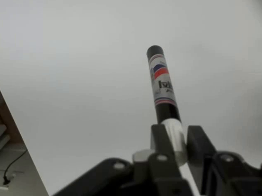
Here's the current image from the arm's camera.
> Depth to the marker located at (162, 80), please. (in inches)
8.3 in
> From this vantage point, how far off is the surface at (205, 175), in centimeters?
13.7 cm
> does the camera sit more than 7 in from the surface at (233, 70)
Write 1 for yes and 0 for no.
1
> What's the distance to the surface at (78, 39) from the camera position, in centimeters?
48.5 cm
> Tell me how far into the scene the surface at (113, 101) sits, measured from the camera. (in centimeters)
51.6 cm
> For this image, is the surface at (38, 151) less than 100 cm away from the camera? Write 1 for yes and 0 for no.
1
